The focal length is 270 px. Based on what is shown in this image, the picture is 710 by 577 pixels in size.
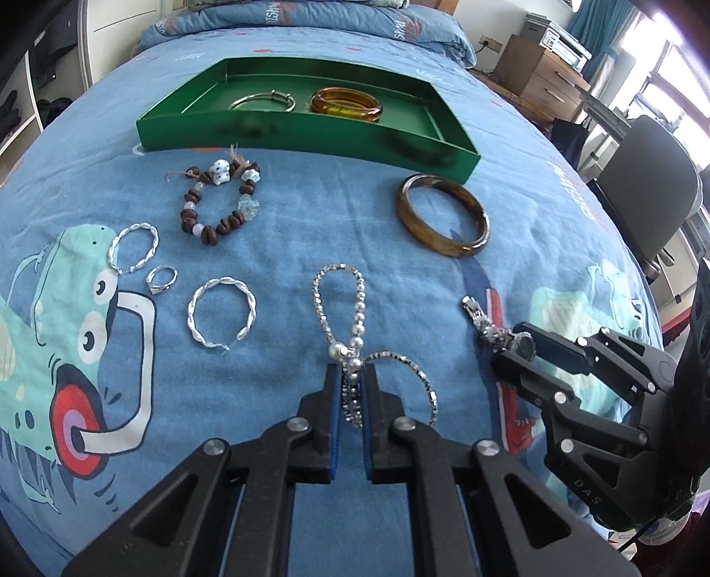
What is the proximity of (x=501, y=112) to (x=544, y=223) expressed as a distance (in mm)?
421

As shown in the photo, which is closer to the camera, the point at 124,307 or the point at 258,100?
the point at 124,307

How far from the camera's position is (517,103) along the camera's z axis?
1081mm

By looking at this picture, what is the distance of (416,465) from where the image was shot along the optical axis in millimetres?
60

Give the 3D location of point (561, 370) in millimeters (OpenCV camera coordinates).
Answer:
(150, 51, 148)

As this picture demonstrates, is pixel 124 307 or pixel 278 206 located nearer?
pixel 124 307

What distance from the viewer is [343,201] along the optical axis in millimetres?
173

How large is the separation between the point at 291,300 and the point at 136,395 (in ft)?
0.334

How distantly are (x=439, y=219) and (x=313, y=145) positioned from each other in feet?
0.364

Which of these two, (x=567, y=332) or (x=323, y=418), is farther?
(x=567, y=332)

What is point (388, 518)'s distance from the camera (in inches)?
3.92

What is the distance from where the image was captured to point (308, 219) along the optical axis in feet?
0.530

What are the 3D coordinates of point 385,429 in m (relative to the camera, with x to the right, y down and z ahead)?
(0.010, 0.040, 0.076)

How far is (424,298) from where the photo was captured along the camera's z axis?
15.3cm

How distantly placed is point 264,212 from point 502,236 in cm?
18.2

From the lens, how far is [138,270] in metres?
0.128

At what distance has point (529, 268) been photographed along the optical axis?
0.187m
